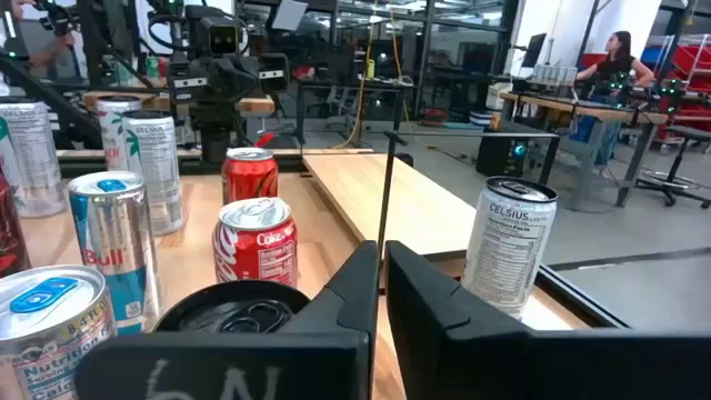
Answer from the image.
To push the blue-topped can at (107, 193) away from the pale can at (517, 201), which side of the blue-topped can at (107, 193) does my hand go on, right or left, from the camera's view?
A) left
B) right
B)
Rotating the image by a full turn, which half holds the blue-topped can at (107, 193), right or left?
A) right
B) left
B)
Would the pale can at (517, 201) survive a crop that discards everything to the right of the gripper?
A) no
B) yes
A)
